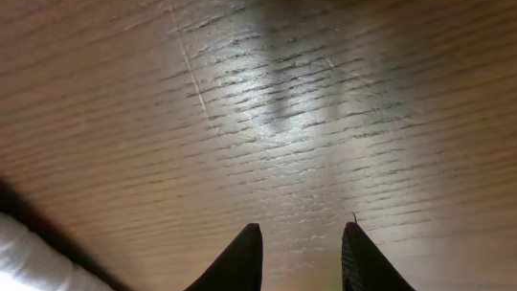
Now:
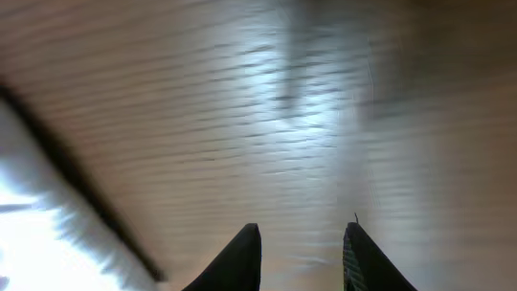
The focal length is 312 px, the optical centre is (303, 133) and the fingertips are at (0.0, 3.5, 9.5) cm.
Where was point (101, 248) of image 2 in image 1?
[51, 276]
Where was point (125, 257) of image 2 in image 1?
[85, 283]
